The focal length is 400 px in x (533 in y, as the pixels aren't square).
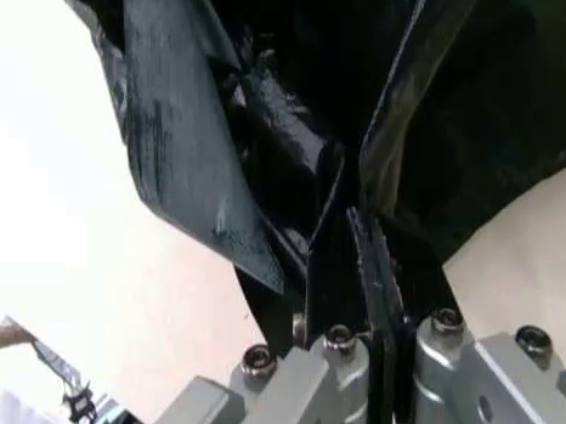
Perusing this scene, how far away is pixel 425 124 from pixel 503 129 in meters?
0.045

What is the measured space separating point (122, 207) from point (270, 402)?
0.355 m

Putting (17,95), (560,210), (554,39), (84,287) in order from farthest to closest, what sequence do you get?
1. (84,287)
2. (17,95)
3. (560,210)
4. (554,39)

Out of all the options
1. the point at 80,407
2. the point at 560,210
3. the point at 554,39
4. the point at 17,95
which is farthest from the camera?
the point at 80,407

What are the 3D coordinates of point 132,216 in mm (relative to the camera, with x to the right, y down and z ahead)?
(-143, 4, 392)

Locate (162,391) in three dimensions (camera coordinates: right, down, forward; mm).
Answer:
(-156, 176, 520)

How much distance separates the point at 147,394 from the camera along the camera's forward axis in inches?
21.02

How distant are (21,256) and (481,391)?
52.9 cm

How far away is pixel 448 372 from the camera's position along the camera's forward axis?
0.276ft

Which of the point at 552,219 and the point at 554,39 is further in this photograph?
the point at 552,219

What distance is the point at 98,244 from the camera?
427 mm

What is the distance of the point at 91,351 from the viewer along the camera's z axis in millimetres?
527

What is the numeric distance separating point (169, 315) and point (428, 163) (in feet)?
1.025

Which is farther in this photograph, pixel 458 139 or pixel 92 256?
pixel 92 256

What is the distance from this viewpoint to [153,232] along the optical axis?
392 millimetres

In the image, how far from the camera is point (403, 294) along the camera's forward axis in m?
0.101

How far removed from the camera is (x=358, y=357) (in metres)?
0.087

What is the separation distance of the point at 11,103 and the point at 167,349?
24.3 cm

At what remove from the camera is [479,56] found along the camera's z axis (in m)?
0.215

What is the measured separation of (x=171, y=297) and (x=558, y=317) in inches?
14.21

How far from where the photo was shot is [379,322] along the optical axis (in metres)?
0.098

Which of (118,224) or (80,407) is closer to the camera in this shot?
(118,224)

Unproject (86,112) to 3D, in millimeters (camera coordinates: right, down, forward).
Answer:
(-166, -64, 352)
